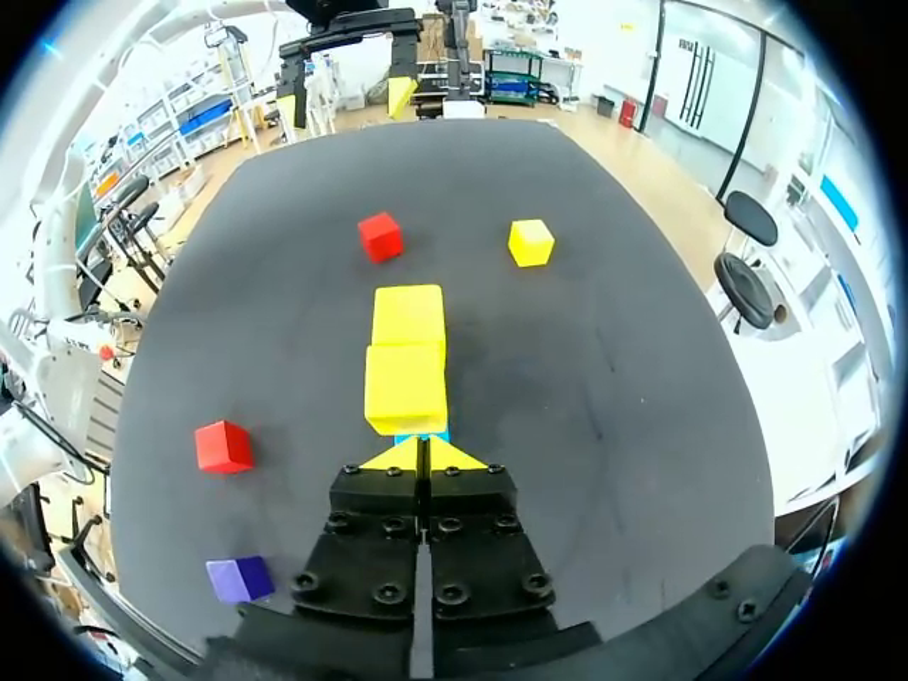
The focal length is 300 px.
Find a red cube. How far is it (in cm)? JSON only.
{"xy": [379, 233], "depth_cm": 25.1}
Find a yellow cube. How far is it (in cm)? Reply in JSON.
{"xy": [531, 241], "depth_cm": 24.2}
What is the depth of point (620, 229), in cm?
29.7
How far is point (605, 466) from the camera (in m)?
0.17
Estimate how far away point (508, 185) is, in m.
0.34
